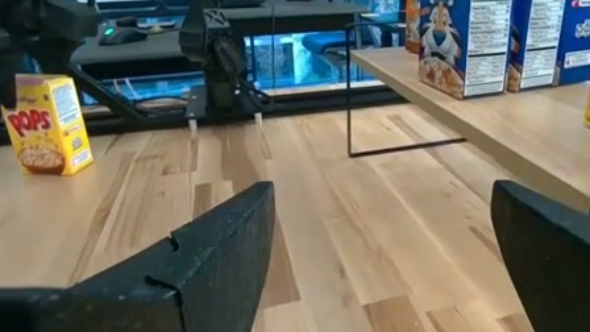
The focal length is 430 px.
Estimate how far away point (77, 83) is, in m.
0.643
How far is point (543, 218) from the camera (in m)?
0.082
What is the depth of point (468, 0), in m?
0.307
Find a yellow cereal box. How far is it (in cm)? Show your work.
Location: (45, 125)
Edge pixels: (32, 76), (57, 174)
Size in the image = √((57 − 32)² + (174 − 76)²) = 101 px
True size ≈ 12.9 cm
Depth = focal length × true size / size in the image = 430 × 12.9 / 101 = 54.9 cm
